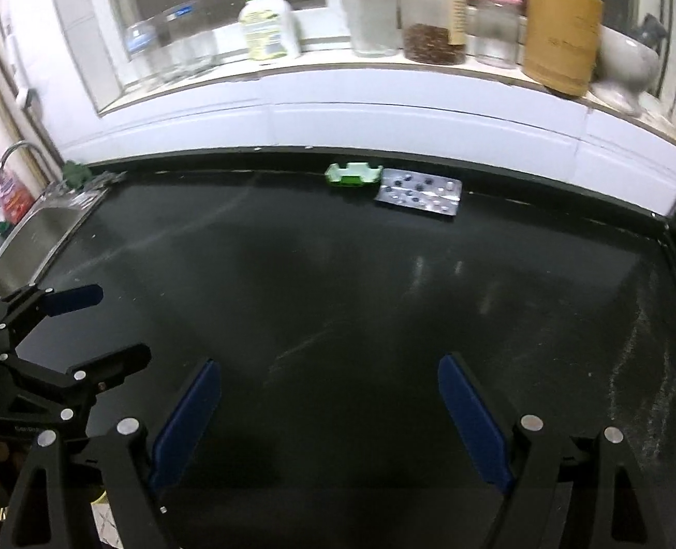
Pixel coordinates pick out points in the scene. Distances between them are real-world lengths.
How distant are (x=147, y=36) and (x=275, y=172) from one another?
0.377 m

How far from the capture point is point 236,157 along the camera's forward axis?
0.493m

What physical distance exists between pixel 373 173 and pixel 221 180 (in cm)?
26.4

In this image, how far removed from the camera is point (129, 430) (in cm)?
6.5

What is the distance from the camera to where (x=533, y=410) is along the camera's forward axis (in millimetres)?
229

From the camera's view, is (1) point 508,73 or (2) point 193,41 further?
(2) point 193,41

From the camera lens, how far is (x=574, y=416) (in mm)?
213

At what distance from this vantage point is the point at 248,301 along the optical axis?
1.115ft

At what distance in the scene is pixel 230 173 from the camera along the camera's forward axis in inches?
20.37

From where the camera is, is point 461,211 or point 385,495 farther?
point 461,211

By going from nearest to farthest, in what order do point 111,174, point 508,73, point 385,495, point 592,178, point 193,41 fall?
point 385,495, point 508,73, point 592,178, point 193,41, point 111,174

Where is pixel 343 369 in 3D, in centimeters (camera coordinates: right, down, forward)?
(0.6, 8.7, 28.1)

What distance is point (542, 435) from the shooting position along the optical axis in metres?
0.065

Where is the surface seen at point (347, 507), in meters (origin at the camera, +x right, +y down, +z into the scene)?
(0.009, 0.186, 0.203)

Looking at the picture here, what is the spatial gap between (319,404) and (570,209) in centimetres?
42.4

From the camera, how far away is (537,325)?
280 mm

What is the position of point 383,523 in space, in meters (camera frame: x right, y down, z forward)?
(0.037, 0.196, 0.190)

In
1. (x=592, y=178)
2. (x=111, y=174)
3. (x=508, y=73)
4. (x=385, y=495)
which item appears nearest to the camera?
(x=385, y=495)

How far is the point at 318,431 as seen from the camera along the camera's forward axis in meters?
0.247

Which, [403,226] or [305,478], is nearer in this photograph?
[305,478]

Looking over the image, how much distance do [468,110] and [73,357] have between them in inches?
24.33

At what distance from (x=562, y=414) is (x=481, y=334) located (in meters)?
0.119

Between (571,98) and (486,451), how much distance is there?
40.5 cm
